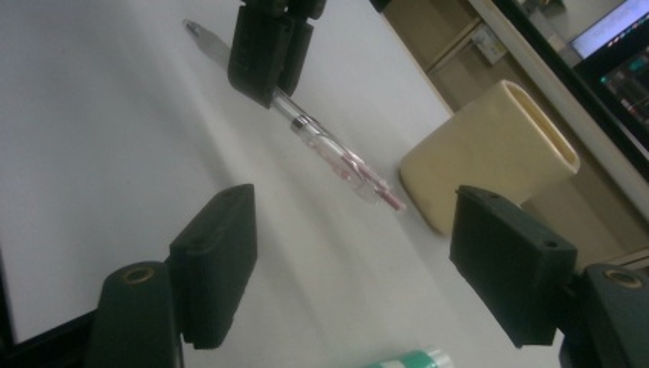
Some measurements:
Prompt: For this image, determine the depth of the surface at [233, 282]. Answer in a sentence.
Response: The photo places the surface at [233, 282] at a depth of 81 millimetres.

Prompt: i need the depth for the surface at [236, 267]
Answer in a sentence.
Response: From where the picture was taken, the surface at [236, 267] is about 83 millimetres away.

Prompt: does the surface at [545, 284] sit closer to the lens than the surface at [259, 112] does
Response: yes

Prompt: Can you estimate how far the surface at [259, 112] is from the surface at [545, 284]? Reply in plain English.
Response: Straight-line distance, the surface at [545, 284] to the surface at [259, 112]: 198 millimetres.

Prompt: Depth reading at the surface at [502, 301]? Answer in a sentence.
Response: Seen from the camera, the surface at [502, 301] lies at a depth of 80 millimetres.

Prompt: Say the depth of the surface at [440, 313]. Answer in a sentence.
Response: Seen from the camera, the surface at [440, 313] lies at a depth of 234 millimetres.

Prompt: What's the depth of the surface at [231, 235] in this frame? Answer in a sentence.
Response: From the viewpoint of this photo, the surface at [231, 235] is 79 millimetres away.

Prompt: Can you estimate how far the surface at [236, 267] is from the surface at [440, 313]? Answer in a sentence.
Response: Taking depth into account, the surface at [440, 313] and the surface at [236, 267] are 197 millimetres apart.

